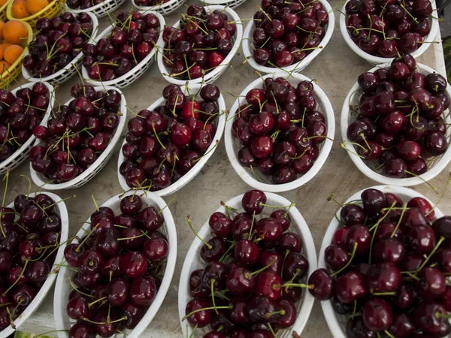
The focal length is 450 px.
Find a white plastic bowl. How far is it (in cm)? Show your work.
Position in the image: (264, 179)
Endpoints: (243, 179), (322, 91)
Size in the image = √((322 − 243)² + (179 − 91)²) = 118 px
Real size ≈ 13.1 cm
Distance = focal length × real size / size in the image = 450 × 13.1 / 118 = 50.0 cm
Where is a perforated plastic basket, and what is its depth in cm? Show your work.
Position in the image: (98, 161)
Endpoints: (54, 189), (126, 103)
Size in the image = √((126 − 54)² + (189 − 103)²) = 112 px
Real size ≈ 13.7 cm
Distance = focal length × real size / size in the image = 450 × 13.7 / 112 = 55.0 cm
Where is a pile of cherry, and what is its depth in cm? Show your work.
Position in the image: (401, 119)
Endpoints: (396, 177), (405, 55)
Size in the image = √((405 − 396)² + (177 − 55)²) = 122 px
Real size ≈ 12.8 cm
Distance = focal length × real size / size in the image = 450 × 12.8 / 122 = 47.2 cm
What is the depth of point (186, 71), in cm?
57.7
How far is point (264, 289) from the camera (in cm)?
39.1
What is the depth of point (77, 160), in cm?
54.2
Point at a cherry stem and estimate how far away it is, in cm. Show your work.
Position in the image: (205, 309)
Endpoints: (182, 318), (231, 305)
Size in the image = √((231 − 182)² + (318 − 305)²) = 51 px
Real size ≈ 4.6 cm
Distance = focal length × real size / size in the image = 450 × 4.6 / 51 = 40.6 cm
